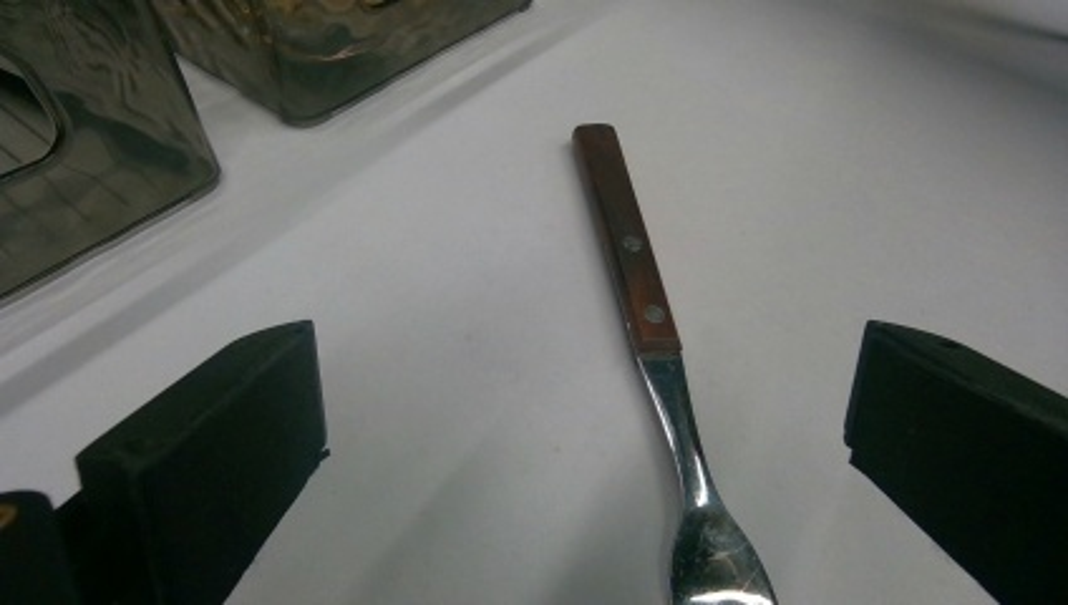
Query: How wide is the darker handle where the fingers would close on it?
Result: 1.4 cm.
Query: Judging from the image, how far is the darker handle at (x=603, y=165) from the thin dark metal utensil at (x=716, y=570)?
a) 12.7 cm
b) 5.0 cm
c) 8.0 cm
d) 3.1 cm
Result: a)
